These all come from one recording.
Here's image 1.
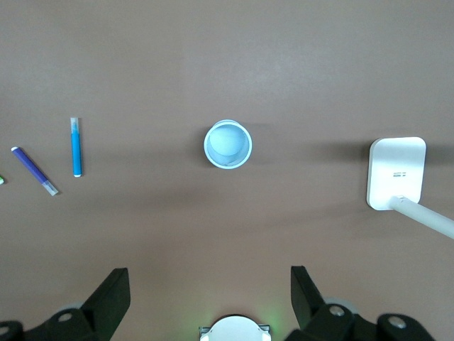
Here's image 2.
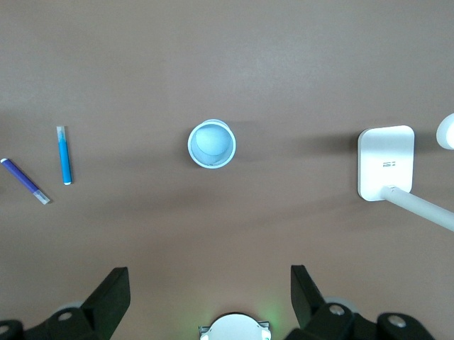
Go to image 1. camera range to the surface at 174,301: 0.705 m.
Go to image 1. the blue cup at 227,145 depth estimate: 0.602 m.
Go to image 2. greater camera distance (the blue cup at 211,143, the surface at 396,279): The surface at 396,279.
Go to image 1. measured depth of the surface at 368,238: 0.668 m.
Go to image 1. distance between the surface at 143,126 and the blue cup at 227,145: 0.188 m.
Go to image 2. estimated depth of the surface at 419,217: 0.657 m.
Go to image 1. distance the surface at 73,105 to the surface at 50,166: 0.152 m.
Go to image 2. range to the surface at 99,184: 0.630 m.
